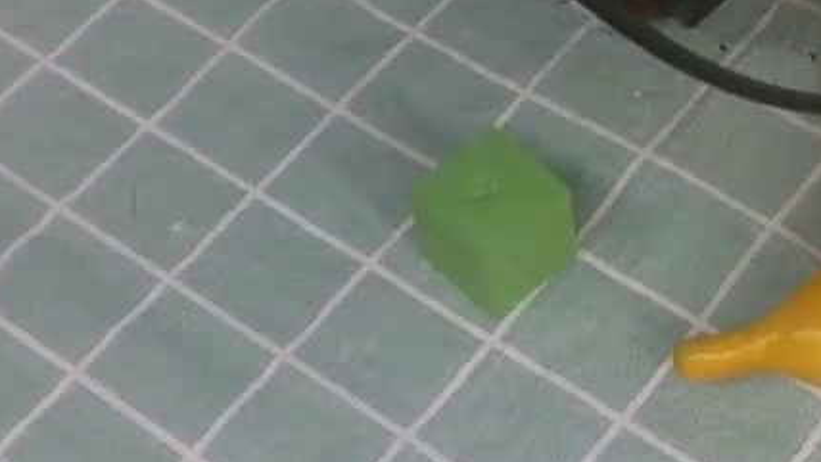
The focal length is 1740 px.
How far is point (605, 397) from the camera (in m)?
0.505
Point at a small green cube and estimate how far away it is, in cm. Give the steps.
Position in the image: (497, 225)
Endpoints: (447, 157), (542, 283)
Size in the image = sqrt((542 - 447)^2 + (283 - 157)^2) = 158 px
Physical size ≈ 4.7 cm
Depth = focal length * physical size / size in the image = 1740 * 4.7 / 158 = 51.8 cm
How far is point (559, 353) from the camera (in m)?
0.514
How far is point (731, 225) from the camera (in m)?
0.536
